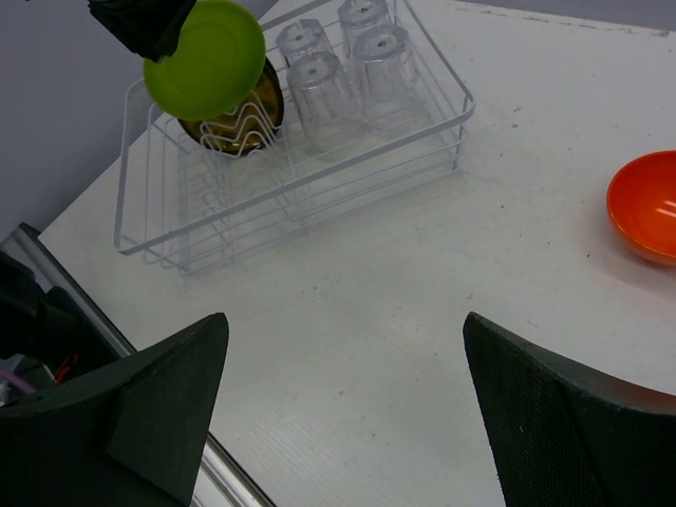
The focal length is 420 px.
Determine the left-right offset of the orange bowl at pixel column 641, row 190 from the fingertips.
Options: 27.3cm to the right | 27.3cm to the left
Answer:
27.3cm to the right
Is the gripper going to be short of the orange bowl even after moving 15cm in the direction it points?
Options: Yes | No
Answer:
Yes
